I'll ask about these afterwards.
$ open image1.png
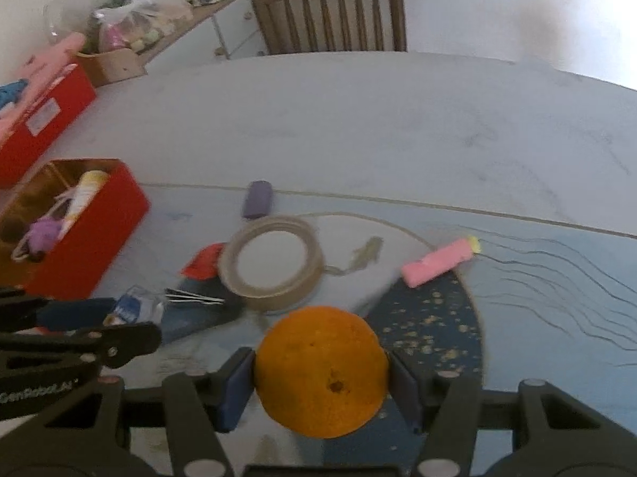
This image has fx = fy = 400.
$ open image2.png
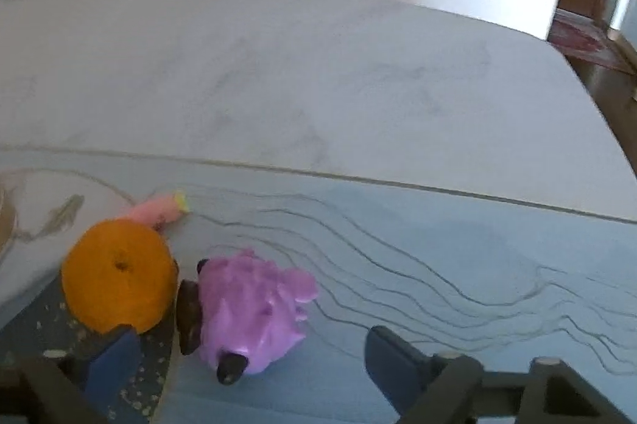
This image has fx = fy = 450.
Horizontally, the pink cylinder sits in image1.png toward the right.
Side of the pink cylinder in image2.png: left.
